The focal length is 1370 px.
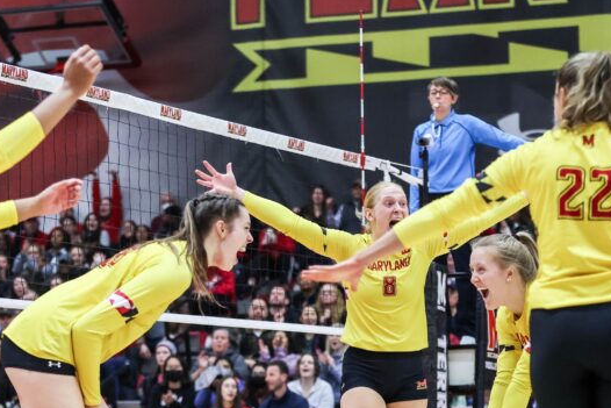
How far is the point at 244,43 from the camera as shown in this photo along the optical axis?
19533 mm

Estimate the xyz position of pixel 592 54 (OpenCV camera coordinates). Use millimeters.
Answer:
(934, -486, 4573)

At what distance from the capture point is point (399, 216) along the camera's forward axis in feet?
23.0

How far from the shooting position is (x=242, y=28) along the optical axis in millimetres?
19606

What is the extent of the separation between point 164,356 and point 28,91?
5.45 m

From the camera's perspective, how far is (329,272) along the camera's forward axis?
4.31 m

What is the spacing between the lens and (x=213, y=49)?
64.6 feet

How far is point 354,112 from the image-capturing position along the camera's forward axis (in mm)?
18707

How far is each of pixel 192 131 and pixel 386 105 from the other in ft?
10.7

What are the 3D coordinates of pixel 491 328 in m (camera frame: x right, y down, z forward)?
(1.39, 0.93, 10.32)

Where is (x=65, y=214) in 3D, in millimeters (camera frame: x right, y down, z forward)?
(-3038, 128, 17190)

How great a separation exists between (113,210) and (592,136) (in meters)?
14.4

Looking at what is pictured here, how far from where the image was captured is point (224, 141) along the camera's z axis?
18.5 meters

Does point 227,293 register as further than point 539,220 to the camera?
Yes

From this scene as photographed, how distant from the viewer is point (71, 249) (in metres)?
16.4

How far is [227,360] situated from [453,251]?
3.81m

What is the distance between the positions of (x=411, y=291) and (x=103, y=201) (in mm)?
12095

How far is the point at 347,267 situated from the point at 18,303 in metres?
3.68

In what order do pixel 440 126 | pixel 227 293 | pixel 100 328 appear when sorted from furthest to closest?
pixel 227 293 → pixel 440 126 → pixel 100 328

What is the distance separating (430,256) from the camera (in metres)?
7.37

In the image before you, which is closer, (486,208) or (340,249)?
(486,208)

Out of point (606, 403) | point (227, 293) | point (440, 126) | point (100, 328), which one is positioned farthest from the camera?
point (227, 293)

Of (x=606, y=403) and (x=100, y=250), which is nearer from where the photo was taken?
(x=606, y=403)
